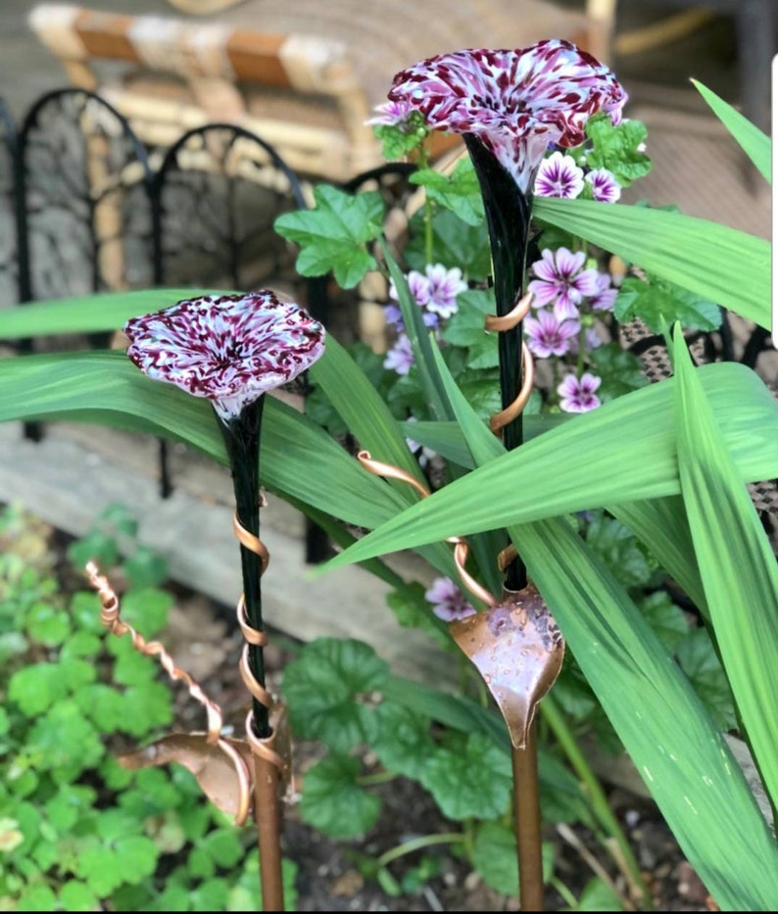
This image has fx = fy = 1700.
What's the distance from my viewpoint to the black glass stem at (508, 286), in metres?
That's 0.959 m.
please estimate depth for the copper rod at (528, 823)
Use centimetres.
Roughly 108.8 cm from the viewpoint.
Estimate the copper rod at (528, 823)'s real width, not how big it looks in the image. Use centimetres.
About 1.5 cm, judging by the image.
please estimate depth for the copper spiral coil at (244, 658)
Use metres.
It's 1.092 m away.
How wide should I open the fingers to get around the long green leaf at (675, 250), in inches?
Around 1.5 in across.
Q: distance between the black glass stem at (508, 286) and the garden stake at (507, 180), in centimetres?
They're about 6.5 cm apart.
